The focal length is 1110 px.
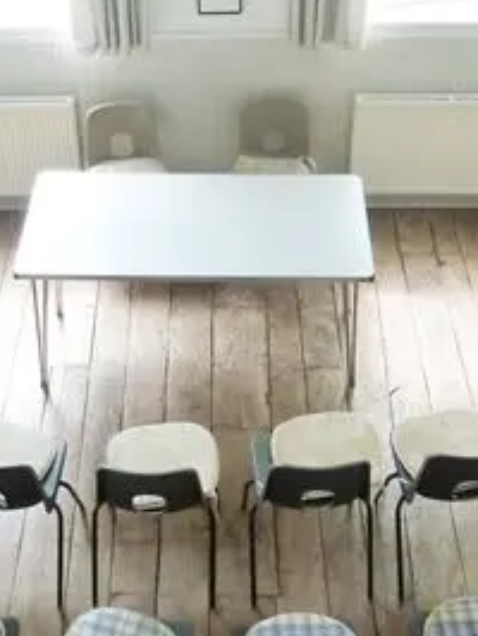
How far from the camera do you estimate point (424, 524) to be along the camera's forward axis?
481 centimetres

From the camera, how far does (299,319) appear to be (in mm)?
5753

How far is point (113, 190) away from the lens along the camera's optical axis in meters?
5.24

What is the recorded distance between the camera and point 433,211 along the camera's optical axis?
6520mm

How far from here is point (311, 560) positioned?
4.67 meters

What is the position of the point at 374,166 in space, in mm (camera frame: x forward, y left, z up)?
(6268, -769, 865)

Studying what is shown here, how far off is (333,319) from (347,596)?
1.62 m

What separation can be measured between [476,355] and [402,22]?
180cm

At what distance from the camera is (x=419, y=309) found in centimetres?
585

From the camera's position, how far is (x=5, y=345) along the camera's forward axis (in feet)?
18.4

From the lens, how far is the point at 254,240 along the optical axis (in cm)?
497

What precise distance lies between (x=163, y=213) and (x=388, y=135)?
166cm

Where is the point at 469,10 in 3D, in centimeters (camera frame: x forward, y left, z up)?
(590, -126, 167)

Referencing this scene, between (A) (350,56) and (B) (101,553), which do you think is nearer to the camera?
(B) (101,553)

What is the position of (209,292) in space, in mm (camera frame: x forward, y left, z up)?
(5921, 160, 139)

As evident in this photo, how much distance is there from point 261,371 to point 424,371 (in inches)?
31.0

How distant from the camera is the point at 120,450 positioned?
4.49m

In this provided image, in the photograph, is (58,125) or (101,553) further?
(58,125)

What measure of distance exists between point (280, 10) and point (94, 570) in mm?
3019

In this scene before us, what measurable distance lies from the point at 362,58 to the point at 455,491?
2.68 meters

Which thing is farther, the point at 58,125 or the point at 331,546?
the point at 58,125
